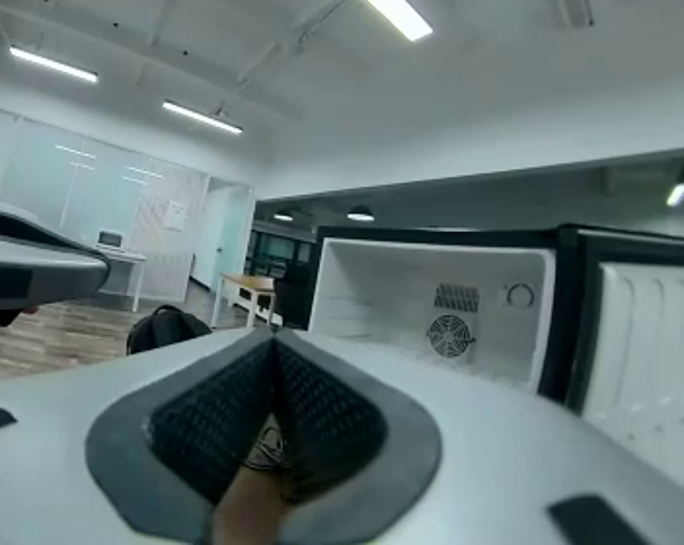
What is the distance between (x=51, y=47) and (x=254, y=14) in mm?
3363

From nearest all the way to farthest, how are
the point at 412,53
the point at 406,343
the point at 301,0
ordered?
the point at 406,343 → the point at 301,0 → the point at 412,53

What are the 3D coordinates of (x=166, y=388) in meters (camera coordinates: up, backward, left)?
(-0.034, -0.072, 0.045)

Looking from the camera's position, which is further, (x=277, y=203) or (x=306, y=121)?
(x=277, y=203)

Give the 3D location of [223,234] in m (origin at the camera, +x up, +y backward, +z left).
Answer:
(0.638, -5.095, 2.169)

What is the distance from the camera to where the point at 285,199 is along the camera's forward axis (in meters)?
4.684

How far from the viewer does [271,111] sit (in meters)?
3.959

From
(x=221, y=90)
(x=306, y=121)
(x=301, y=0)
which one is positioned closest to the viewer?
(x=301, y=0)

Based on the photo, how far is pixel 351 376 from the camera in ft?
0.293

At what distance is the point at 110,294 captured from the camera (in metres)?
3.498

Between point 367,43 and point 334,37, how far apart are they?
15.31 inches

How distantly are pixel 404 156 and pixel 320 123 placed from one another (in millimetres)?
1615

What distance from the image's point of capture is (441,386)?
0.277 feet

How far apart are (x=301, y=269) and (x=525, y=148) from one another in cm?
229.2

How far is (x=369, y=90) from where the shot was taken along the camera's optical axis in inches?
132.10

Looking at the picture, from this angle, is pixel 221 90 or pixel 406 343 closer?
pixel 406 343

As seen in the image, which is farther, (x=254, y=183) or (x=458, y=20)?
(x=254, y=183)

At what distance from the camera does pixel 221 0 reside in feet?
6.228

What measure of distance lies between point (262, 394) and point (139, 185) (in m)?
4.829

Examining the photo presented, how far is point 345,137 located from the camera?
367.7cm

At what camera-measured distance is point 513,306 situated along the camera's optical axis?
0.533 metres

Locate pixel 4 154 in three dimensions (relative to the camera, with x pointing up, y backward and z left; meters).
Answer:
(1.305, -2.199, 4.647)

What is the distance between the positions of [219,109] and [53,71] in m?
2.826
